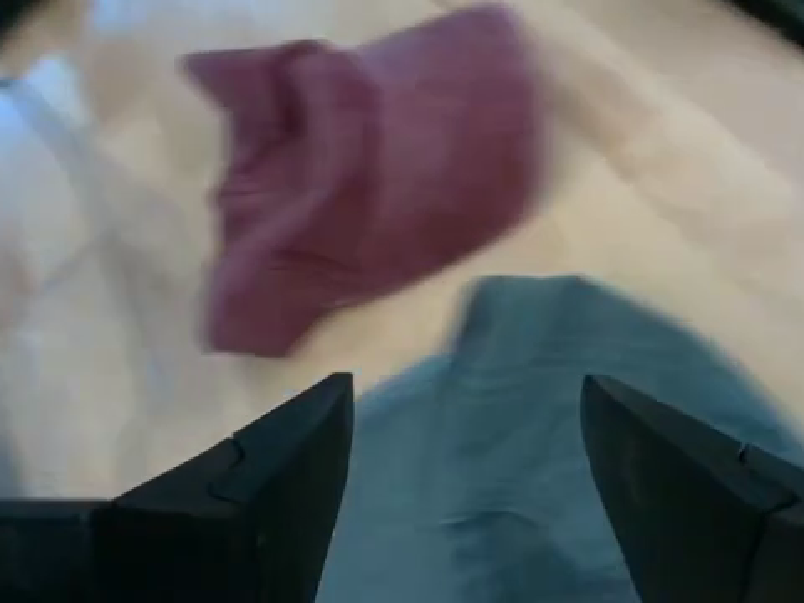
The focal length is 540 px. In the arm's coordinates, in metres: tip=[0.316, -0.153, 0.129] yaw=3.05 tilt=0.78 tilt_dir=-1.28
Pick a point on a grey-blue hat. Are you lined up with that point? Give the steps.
Grey-blue hat: at (550, 419)
Spot straight below the gripper: (555, 457)
Error right in the image ≈ -0.001 m
Error up in the image ≈ 0.015 m
Image right, in the arm's axes = (cos(yaw), sin(yaw)) = (cos(3.05), sin(3.05)) = (-0.996, 0.091)
Image up, in the arm's axes = (-sin(yaw), cos(yaw)) = (-0.091, -0.996)
Move = error right × image right + error up × image up = -0.001 × (-0.996, 0.091) + 0.015 × (-0.091, -0.996) = (0.000, -0.015) m
New position = tip + move = (0.316, -0.153) + (0.000, -0.015) = (0.316, -0.168) m
Distance to move = √(0.000² + (-0.015)²) = 0.015 m
Lined up (within 0.02 m)? 0.015 < 0.02, so yes
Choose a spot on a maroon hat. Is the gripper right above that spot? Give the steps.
Maroon hat: at (365, 185)
Spot straight below the gripper: (555, 457)
Error right in the image ≈ -0.068 m
Error up in the image ≈ 0.116 m
Image right, in the arm's axes = (cos(yaw), sin(yaw)) = (cos(3.05), sin(3.05)) = (-0.996, 0.091)
Image up, in the arm's axes = (-sin(yaw), cos(yaw)) = (-0.091, -0.996)
Move = error right × image right + error up × image up = -0.068 × (-0.996, 0.091) + 0.116 × (-0.091, -0.996) = (0.057, -0.122) m
New position = tip + move = (0.316, -0.153) + (0.057, -0.122) = (0.373, -0.275) m
Distance to move = √(0.057² + (-0.122)²) = 0.135 m
Lined up (within 0.02 m)? 0.135 ≥ 0.02, so no
